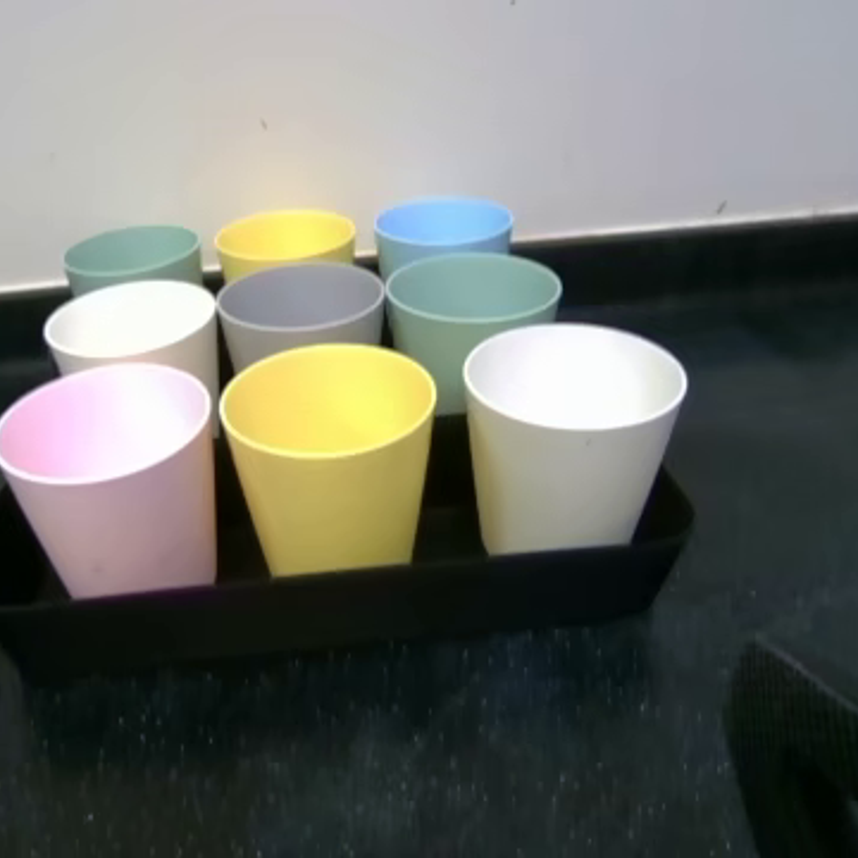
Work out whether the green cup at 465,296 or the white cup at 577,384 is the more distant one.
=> Depth comparison of the green cup at 465,296 and the white cup at 577,384: the farther is the green cup.
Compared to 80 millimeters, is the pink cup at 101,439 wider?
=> no
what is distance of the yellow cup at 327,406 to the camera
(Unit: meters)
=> Looking through the camera, the yellow cup at 327,406 is about 0.297 meters away.
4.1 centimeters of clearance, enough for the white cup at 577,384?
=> no
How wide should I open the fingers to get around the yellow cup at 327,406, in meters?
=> The real width of the yellow cup at 327,406 is roughly 0.063 meters.
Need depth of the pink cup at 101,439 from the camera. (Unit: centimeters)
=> The pink cup at 101,439 lies at roughly 28.6 centimeters from the camera.
